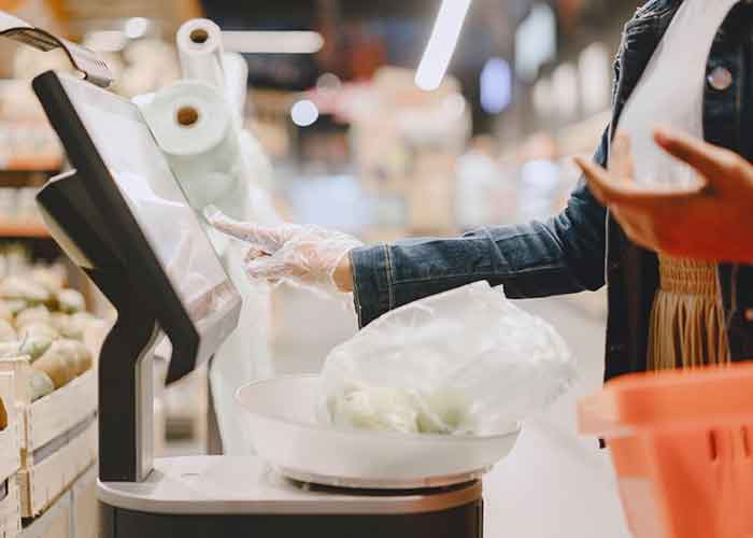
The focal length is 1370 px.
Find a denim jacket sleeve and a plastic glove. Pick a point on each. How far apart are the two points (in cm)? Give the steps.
Denim jacket sleeve: at (489, 259), depth ≈ 198.3 cm
Plastic glove: at (289, 252), depth ≈ 195.3 cm
Offset in the image plane ≈ 28.7 cm
Depth offset = 198.3 - 195.3 = 3.0 cm
Total distance = √(offset in the image plane² + depth offset²) = √(28.7² + 3.0²) = 28.9 cm
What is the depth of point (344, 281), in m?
1.937
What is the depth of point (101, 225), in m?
1.628
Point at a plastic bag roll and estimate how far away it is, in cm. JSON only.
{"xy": [197, 140], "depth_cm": 220.6}
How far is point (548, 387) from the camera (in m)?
1.661
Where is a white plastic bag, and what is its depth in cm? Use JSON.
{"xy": [446, 368], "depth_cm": 167.2}
